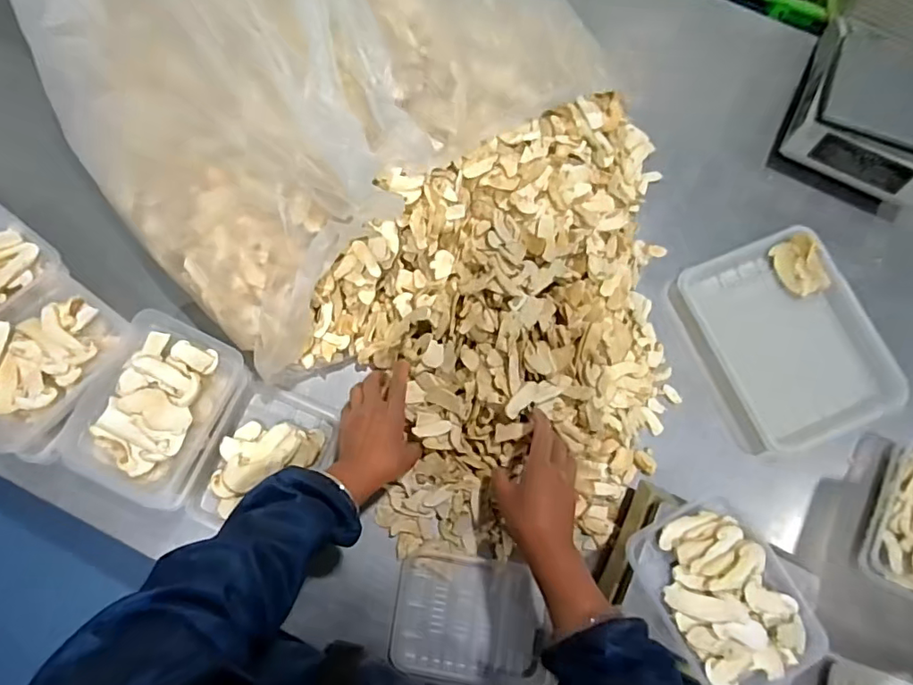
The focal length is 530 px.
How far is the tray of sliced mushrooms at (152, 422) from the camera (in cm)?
60.1
